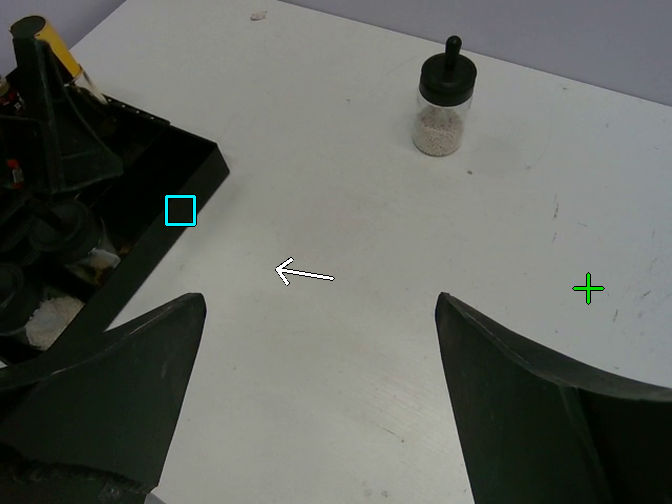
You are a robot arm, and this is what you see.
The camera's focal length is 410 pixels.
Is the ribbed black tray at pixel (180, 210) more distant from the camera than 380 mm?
yes
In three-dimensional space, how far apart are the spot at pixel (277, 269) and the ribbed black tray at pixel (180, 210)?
138 mm
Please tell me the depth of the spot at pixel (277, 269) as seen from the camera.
482 mm
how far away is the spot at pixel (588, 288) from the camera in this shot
441 mm
